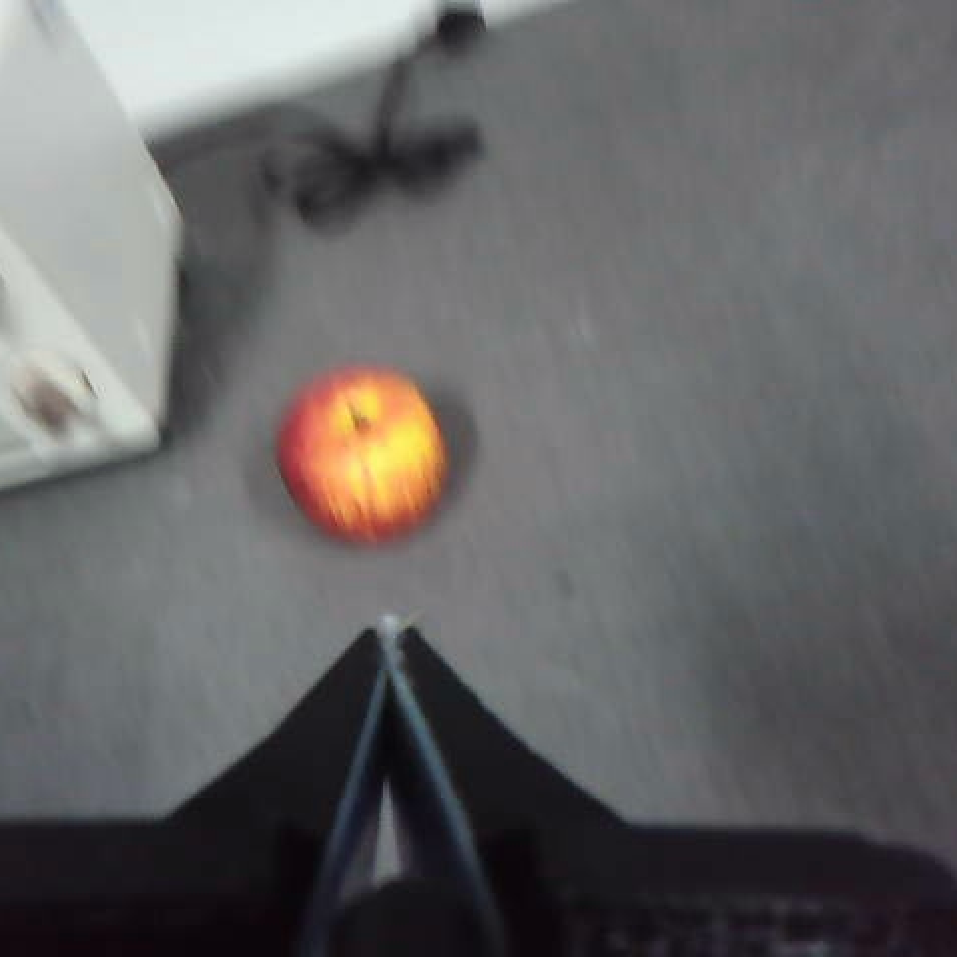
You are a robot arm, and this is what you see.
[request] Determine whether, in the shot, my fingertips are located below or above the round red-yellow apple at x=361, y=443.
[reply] below
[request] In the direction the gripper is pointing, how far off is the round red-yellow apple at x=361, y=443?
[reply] 9.3 inches
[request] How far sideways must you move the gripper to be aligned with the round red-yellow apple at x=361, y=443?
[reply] 0.5 inches left
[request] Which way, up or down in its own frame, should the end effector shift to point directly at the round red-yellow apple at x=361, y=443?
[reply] down
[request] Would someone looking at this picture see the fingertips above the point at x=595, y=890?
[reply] yes
